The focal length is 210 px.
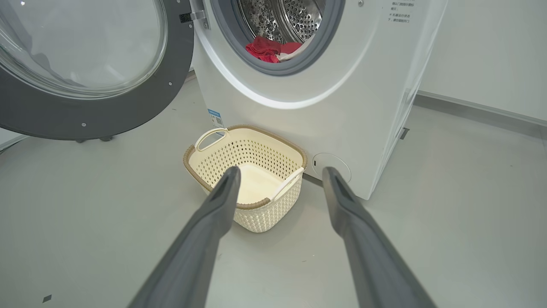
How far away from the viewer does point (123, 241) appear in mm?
506

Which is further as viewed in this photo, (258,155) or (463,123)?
(463,123)

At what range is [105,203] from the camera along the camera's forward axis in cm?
60.4

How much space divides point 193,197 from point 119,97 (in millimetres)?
307

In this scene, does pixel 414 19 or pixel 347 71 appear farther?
pixel 347 71

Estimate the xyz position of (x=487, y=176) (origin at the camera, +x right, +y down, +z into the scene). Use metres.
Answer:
(0.635, 0.021, 0.608)

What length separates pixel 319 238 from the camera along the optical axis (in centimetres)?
50.4

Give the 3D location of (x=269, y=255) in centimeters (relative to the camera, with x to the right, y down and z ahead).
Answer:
(-1.1, 19.4, 48.1)

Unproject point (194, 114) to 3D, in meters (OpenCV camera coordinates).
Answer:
(-0.362, -0.252, 0.972)

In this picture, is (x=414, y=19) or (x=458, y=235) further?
(x=458, y=235)

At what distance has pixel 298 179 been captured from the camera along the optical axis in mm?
458

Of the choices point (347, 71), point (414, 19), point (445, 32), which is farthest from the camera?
point (445, 32)

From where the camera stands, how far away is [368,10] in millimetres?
321

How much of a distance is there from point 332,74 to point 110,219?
65.1cm

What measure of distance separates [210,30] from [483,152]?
0.917 metres

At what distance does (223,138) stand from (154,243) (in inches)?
12.38

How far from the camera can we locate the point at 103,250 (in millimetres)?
489

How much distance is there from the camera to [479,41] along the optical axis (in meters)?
0.642

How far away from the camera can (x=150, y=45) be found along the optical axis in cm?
44.5

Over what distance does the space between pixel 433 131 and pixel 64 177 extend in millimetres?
1308

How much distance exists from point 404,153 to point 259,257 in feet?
1.884

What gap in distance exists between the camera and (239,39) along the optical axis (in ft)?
1.667

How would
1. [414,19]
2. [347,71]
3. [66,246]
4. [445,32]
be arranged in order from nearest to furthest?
[414,19]
[347,71]
[66,246]
[445,32]
